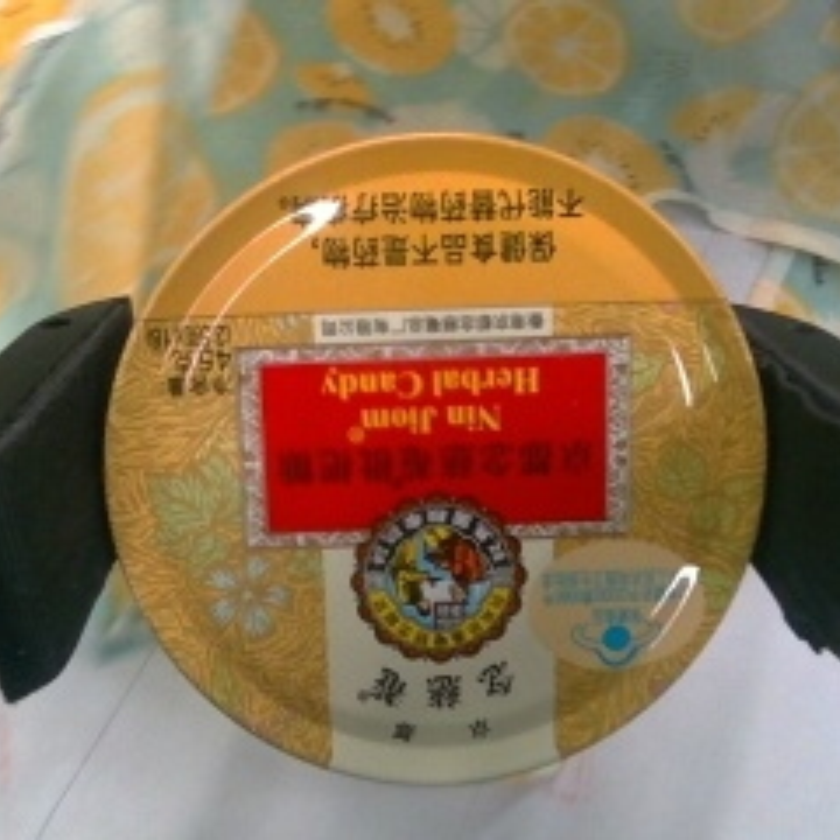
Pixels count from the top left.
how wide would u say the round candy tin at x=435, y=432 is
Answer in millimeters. 64mm
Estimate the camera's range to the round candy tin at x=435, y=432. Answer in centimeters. 7.2cm
